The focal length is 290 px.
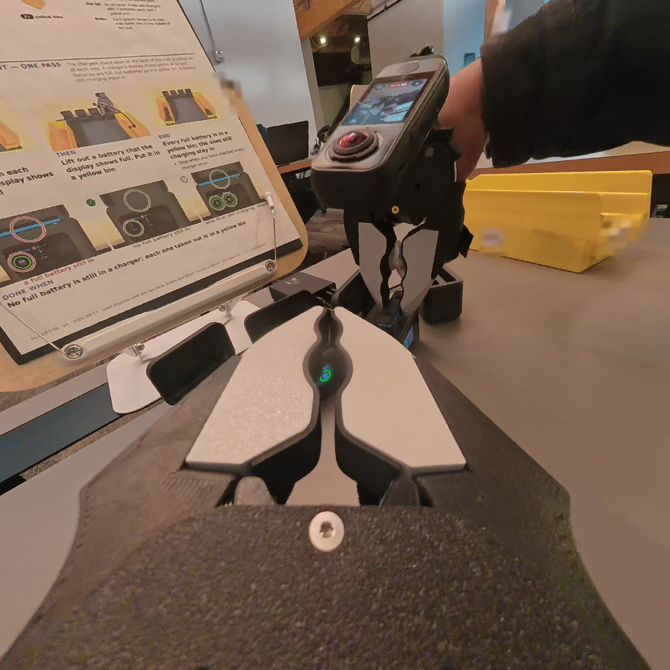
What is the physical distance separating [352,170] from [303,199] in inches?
96.13

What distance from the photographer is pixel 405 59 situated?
0.566 feet

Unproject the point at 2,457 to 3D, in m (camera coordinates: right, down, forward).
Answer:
(-0.353, 0.129, 0.304)

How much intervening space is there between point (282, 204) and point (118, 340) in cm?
22.9

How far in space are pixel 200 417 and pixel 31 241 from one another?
0.293 meters

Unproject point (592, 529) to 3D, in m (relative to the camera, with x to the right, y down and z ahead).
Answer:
(0.144, 0.109, 0.167)

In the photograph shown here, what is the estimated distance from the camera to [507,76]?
191 millimetres

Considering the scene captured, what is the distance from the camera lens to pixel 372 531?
50 mm

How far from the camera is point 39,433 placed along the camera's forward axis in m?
0.325

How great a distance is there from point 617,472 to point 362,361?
0.210 metres

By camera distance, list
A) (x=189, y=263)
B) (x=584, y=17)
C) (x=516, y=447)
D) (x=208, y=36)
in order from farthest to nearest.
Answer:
(x=208, y=36) > (x=189, y=263) > (x=584, y=17) > (x=516, y=447)

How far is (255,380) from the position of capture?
85 millimetres

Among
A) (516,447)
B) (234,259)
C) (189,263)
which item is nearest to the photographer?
(516,447)

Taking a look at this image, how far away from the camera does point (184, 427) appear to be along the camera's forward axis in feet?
0.230

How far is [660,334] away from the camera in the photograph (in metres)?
0.275

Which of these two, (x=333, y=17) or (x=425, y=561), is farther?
(x=333, y=17)

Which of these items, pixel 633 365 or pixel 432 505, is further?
pixel 633 365

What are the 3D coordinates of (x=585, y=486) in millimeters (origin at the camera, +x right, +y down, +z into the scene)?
(156, 94, 185)

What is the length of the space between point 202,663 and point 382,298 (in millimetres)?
257

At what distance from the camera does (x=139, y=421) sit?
0.309 meters

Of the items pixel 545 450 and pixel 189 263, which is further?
pixel 189 263

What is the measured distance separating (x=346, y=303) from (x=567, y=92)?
21.2cm

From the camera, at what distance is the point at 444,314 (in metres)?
0.348
